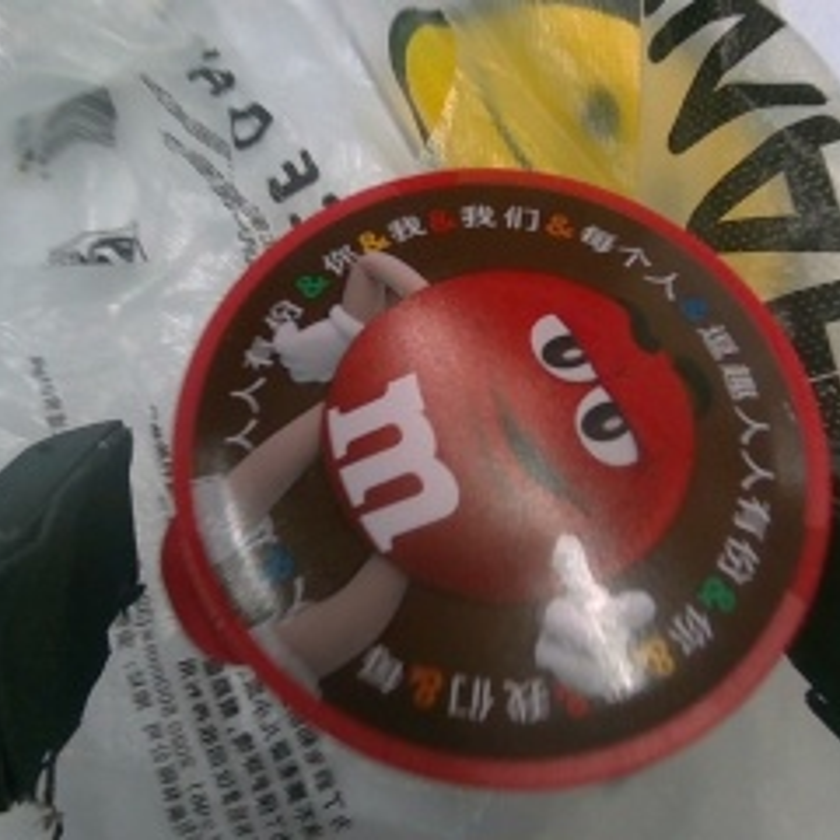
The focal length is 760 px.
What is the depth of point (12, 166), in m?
0.178
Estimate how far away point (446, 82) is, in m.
0.167
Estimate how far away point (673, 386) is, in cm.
7.3
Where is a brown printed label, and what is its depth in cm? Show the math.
Pixel: (498, 474)
Edge pixels: (305, 233), (707, 722)
Span in pixels = √((707 − 305)² + (722 − 233)²) = 633 px
Actual span ≈ 6.2 cm
Depth = focal length × actual span ÷ span in pixels = 760 × 6.2 ÷ 633 = 7.4 cm
